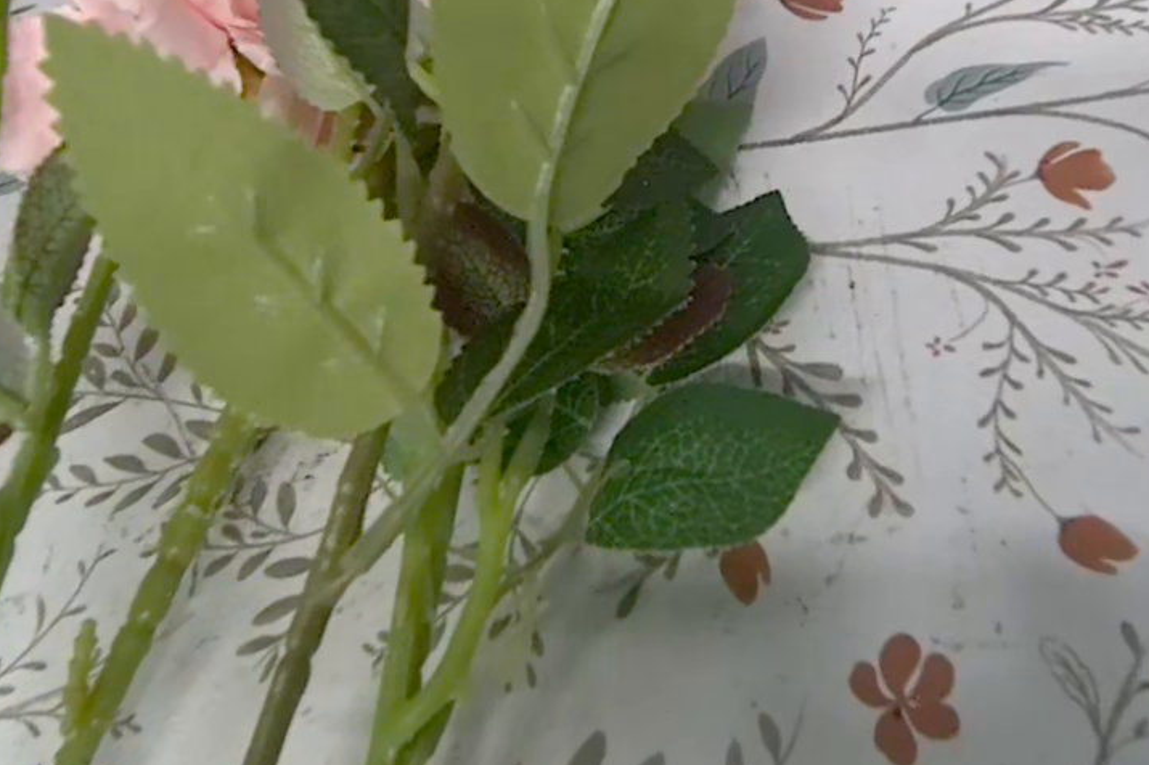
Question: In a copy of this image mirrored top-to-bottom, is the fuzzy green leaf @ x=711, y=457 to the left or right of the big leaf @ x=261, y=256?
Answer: right

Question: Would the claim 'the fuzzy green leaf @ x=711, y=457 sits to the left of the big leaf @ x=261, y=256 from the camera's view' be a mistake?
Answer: yes

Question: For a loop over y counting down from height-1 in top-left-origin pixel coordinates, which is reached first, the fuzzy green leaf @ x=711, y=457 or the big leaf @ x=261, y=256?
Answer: the fuzzy green leaf

